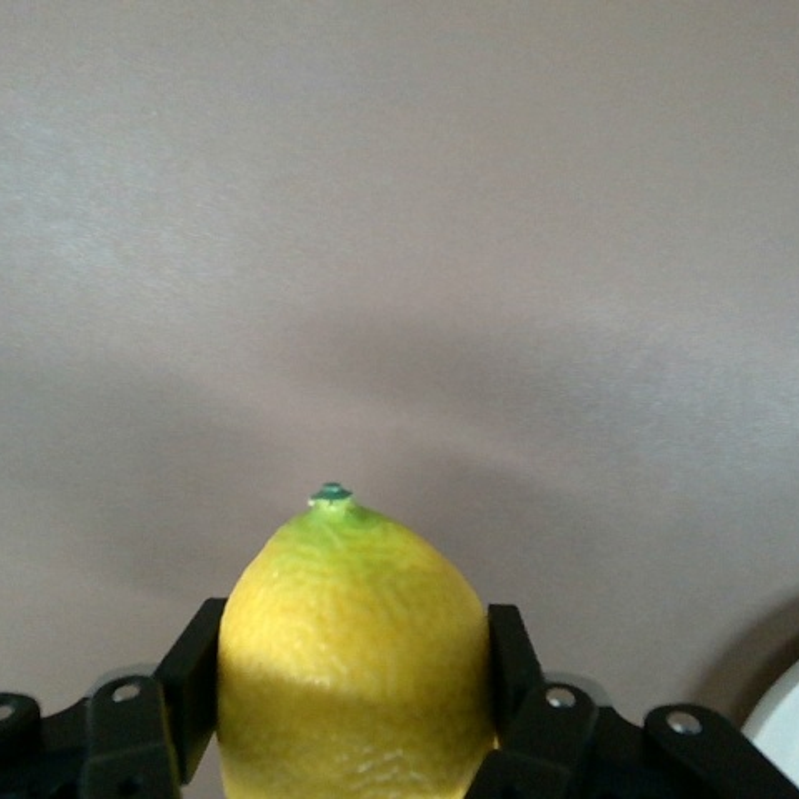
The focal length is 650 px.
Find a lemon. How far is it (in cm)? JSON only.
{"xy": [353, 636], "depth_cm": 11.9}
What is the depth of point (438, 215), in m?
0.248
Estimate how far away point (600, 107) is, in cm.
24.8
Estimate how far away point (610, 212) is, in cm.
25.5
